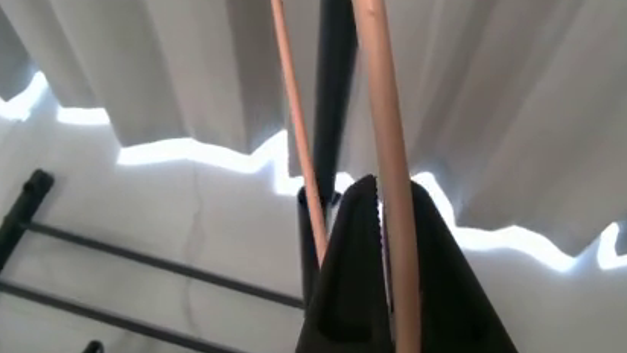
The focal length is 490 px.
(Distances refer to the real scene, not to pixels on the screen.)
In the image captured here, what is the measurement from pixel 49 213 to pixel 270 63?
2.091 ft

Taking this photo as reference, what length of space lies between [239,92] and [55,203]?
533 millimetres

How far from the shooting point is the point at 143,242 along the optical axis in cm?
112.0

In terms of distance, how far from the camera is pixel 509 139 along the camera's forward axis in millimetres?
848

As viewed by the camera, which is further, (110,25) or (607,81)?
(110,25)

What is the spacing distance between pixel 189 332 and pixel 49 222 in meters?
0.419

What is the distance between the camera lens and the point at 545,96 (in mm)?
750

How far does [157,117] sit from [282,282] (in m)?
0.460

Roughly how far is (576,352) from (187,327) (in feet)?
2.813

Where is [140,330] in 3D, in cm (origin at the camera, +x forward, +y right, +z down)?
(103.2, -36.2, 32.5)

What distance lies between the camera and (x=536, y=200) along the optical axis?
99.0cm

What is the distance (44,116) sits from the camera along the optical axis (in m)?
1.247

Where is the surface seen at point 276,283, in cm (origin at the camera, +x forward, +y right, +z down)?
(108.1, -8.2, 23.7)

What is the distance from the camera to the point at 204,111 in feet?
3.521

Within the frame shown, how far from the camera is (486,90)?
812mm

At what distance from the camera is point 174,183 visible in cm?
117.9

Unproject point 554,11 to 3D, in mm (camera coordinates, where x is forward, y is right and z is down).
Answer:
(646, 322, -221)

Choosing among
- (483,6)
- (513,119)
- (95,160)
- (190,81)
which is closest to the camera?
(483,6)

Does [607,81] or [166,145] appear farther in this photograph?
[166,145]

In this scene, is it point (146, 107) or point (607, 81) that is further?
point (146, 107)

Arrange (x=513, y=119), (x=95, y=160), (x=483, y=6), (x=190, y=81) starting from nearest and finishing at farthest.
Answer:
1. (x=483, y=6)
2. (x=513, y=119)
3. (x=190, y=81)
4. (x=95, y=160)

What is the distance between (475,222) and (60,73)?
98.8 centimetres

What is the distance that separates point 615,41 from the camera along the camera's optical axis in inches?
25.25
